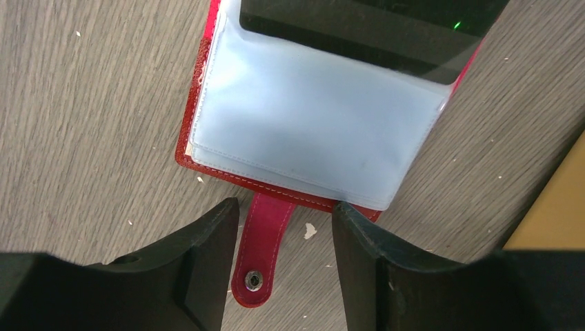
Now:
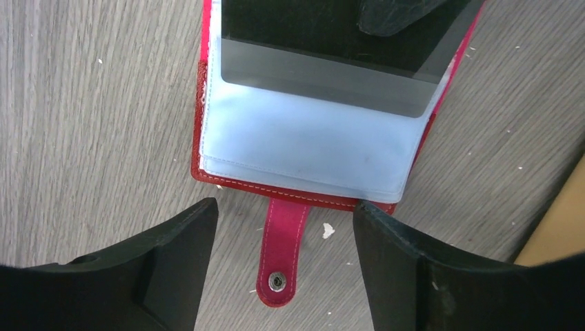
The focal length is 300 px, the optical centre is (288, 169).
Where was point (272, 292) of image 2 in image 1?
[247, 291]
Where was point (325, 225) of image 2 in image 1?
[308, 225]
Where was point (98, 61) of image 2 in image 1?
[76, 33]
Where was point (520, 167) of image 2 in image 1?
[500, 177]
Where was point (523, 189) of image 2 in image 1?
[501, 198]
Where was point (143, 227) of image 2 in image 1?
[113, 219]
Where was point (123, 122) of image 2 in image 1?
[100, 103]
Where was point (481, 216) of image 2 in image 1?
[460, 222]
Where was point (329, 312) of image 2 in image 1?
[304, 316]
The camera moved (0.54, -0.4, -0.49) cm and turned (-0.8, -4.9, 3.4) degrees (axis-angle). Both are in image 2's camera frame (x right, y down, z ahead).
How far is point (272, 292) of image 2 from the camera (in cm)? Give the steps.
Same point in image 1: (247, 291)
Lens distortion: small
With the camera's turn undone = (247, 291) rotated by (0.8, 4.9, -3.4) degrees = (280, 287)
Parallax in x = 280 − 272 = 8 px, too small to triangulate
Estimated depth ≈ 14.7 cm
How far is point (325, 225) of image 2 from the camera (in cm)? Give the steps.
Same point in image 1: (308, 225)
Lens distortion: small
With the camera's turn undone = (308, 225) rotated by (0.8, 4.9, -3.4) degrees = (337, 219)
Parallax in x = 337 − 325 = 12 px
Pixels from centre = 337 − 288 = 49 px
Depth = (focal length × move right − pixels from centre × move ahead) / parallax = (300 × 0.54 − 49 × (-0.49)) / 12 = (162 − (-24.01)) / 12 = 186.01 / 12 = 15.5 cm
